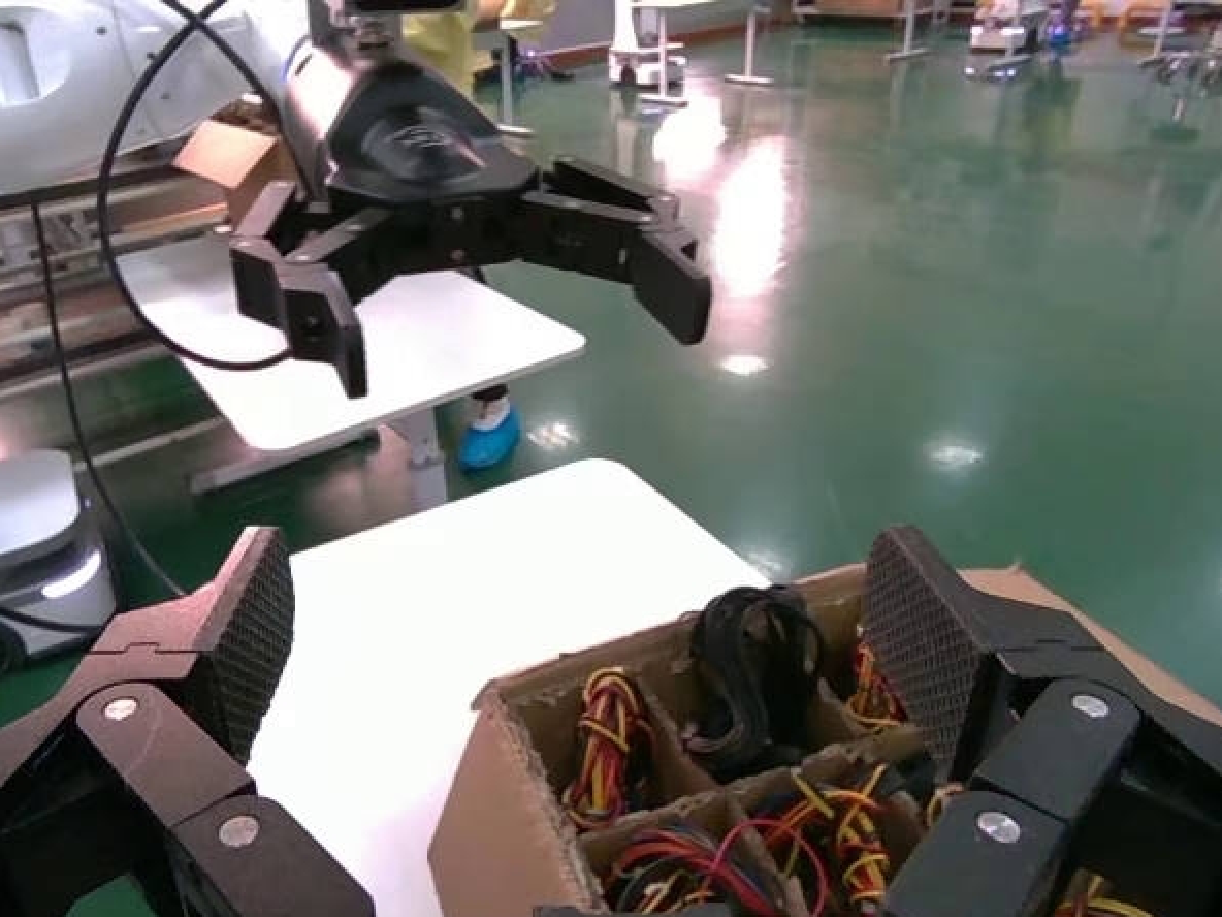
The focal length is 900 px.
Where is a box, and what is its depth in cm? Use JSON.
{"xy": [512, 858], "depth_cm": 43.9}
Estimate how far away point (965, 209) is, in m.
3.85
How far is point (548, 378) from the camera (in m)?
2.79
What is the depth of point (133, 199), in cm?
222.8
